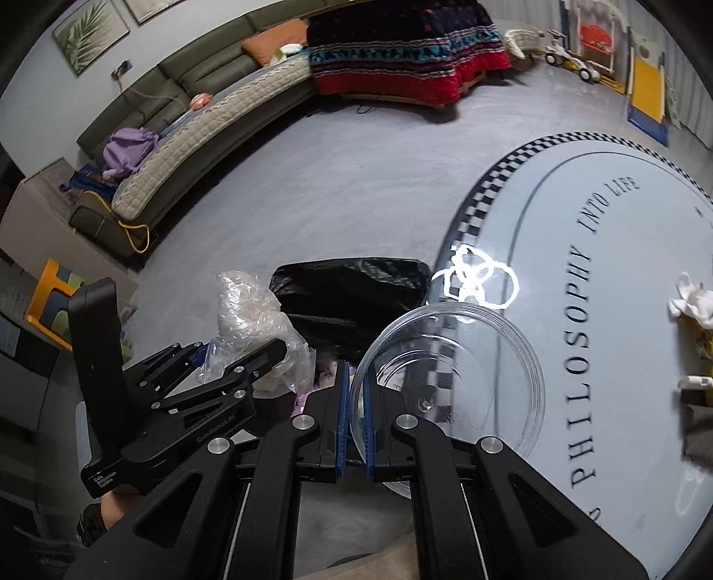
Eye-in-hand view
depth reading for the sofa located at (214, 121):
40.3 inches
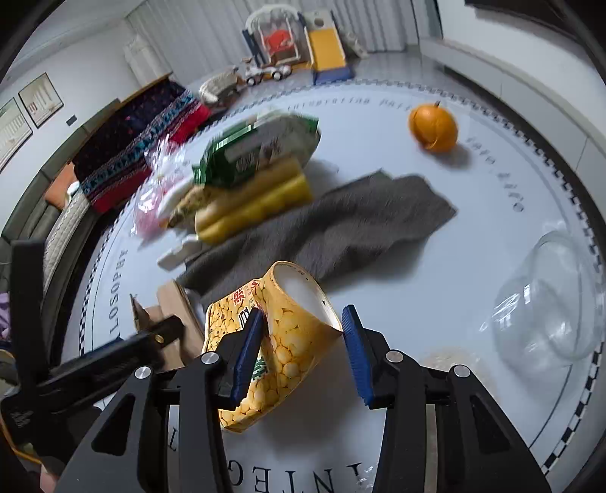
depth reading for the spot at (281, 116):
6.4 inches
